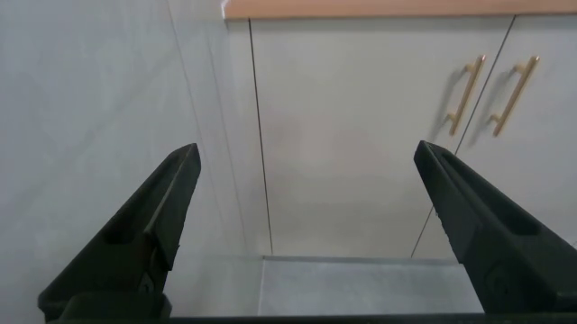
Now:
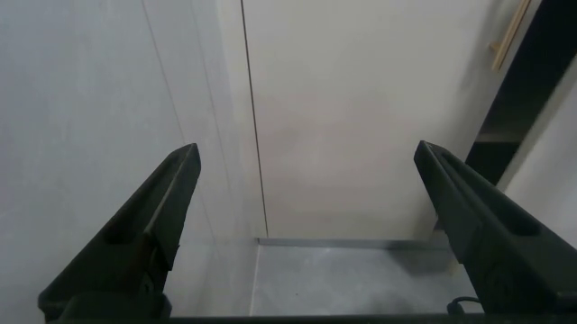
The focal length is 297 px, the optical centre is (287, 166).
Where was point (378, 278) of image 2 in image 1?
[368, 291]
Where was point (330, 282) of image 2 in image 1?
[326, 294]
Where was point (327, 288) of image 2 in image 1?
[324, 300]
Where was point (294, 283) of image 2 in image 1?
[295, 296]
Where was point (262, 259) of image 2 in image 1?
[268, 274]
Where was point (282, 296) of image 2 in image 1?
[285, 307]
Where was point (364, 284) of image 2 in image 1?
[356, 296]
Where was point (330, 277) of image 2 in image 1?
[326, 290]
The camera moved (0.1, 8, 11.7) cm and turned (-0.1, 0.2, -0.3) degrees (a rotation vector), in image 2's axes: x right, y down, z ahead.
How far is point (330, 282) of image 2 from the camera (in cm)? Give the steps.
Same point in image 1: (326, 294)
Lens distortion: small
With the camera's turn undone = (326, 294) rotated by (0.1, -0.2, 0.3) degrees = (324, 294)
Parallax in y = 294 − 282 = 12 px
Pixels from centre = 294 − 166 = 128 px
Depth = (focal length × move down − pixels from centre × move ahead) ÷ parallax = (297 × 8 − 128 × 11.7) ÷ 12 = (2376 − 1497.6) ÷ 12 = 878.4 ÷ 12 = 73.2 cm
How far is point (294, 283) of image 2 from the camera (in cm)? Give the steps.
Same point in image 1: (295, 296)
Lens distortion: small
With the camera's turn undone = (295, 296) rotated by (0.1, -0.2, 0.3) degrees = (293, 295)
Parallax in y = 295 − 283 = 12 px
Pixels from centre = 295 − 166 = 129 px
Depth = (focal length × move down − pixels from centre × move ahead) ÷ parallax = (297 × 8 − 129 × 11.7) ÷ 12 = (2376 − 1509.3) ÷ 12 = 866.7 ÷ 12 = 72.2 cm
